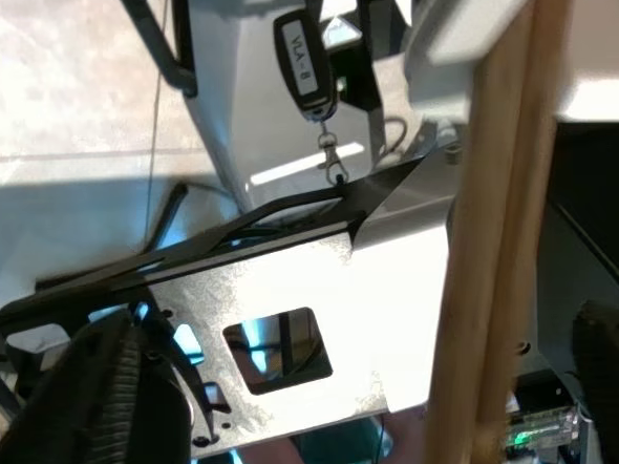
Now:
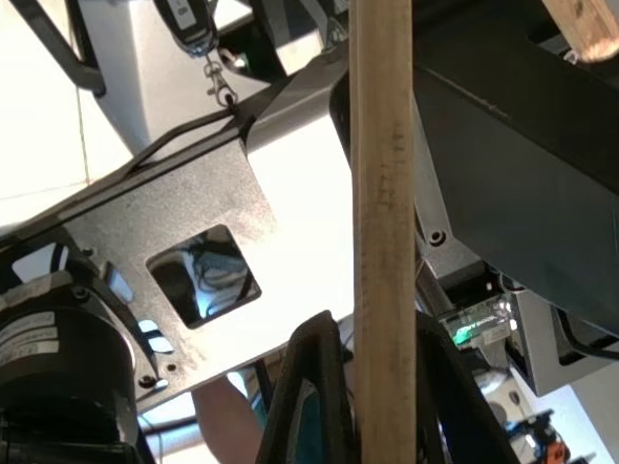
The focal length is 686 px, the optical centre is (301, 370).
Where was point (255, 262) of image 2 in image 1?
[332, 346]
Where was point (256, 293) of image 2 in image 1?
[327, 372]
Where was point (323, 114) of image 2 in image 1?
[438, 226]
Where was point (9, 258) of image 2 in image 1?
[88, 308]
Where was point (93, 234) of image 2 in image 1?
[177, 298]
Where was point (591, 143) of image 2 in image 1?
out of view
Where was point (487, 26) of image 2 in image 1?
out of view
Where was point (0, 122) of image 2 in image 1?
[77, 84]
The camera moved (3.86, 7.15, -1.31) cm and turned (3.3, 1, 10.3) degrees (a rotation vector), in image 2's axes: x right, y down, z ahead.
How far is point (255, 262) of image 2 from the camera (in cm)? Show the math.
Same point in image 1: (332, 346)
Lens distortion: small
With the camera's turn undone = (332, 346) rotated by (-3.3, -1, -10.3) degrees = (319, 381)
Shift in y = 381 - 262 = 119 px
Pixels from centre = 381 - 370 = 11 px
Depth = (focal length * move down - pixels from centre * move ahead) / shift = (686 * 7.15 - 11 * (-1.31)) / 119 = (4904.9 - (-14.41)) / 119 = 4919.31 / 119 = 41.3 cm
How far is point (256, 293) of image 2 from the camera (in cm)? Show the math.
Same point in image 1: (327, 372)
Lens distortion: small
With the camera's turn undone = (327, 372) rotated by (-3.3, -1, -10.3) degrees = (319, 408)
Shift in y = 408 - 293 = 115 px
Pixels from centre = 408 - 370 = 38 px
Depth = (focal length * move down - pixels from centre * move ahead) / shift = (686 * 7.15 - 38 * (-1.31)) / 115 = (4904.9 - (-49.78)) / 115 = 4954.68 / 115 = 43.1 cm
